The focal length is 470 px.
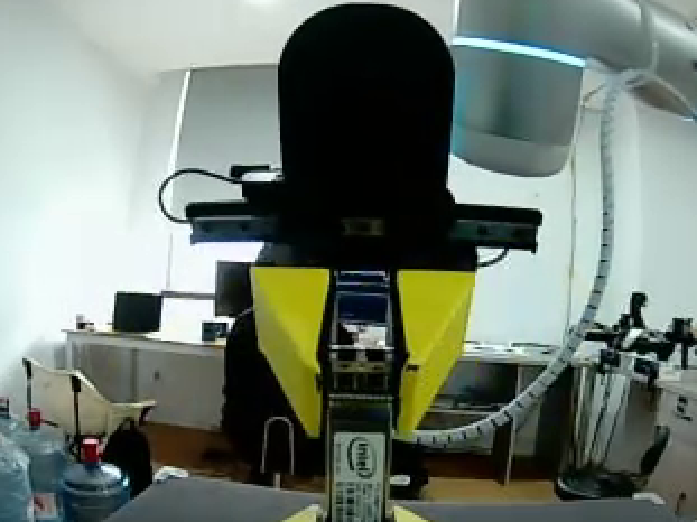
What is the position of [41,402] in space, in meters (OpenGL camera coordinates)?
(-1.379, -0.575, -1.712)

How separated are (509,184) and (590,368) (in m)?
1.269

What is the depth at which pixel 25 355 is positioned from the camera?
2.009 metres

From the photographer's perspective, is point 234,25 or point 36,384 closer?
point 36,384

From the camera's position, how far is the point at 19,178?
6.365 feet

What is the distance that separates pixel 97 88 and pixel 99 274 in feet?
3.938

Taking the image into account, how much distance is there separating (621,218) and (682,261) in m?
0.518

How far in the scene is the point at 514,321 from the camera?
2.785 meters

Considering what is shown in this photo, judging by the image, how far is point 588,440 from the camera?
7.106 ft

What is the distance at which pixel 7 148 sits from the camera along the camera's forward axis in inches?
72.20

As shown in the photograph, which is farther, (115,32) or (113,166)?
(113,166)

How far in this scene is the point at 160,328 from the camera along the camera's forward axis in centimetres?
260.4

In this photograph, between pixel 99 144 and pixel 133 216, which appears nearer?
pixel 99 144

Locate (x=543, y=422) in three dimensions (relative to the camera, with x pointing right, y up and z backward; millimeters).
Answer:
(1205, -960, -2596)

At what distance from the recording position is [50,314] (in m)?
2.243

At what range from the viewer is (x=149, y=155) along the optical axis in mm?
3151

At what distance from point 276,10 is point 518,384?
8.226 ft
